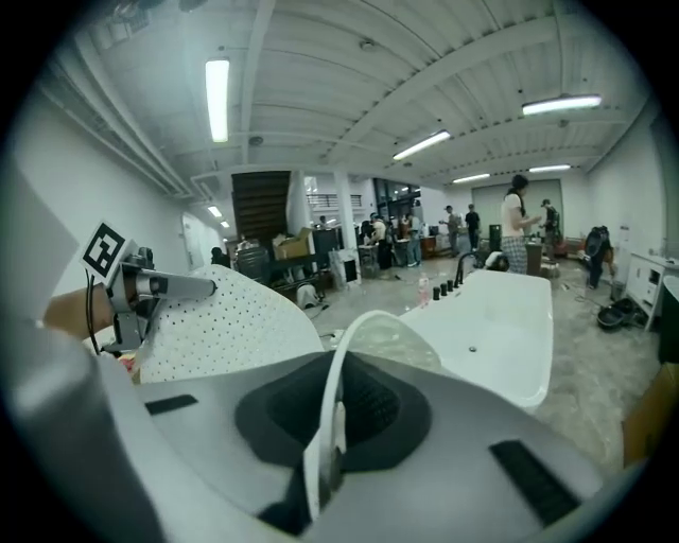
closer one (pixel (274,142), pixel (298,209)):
pixel (274,142)
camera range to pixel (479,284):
1.13 meters
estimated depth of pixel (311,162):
3.02 meters
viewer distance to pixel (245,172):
2.56 meters
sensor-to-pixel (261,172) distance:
2.91 meters
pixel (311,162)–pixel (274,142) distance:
0.97 meters
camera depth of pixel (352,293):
3.09 meters
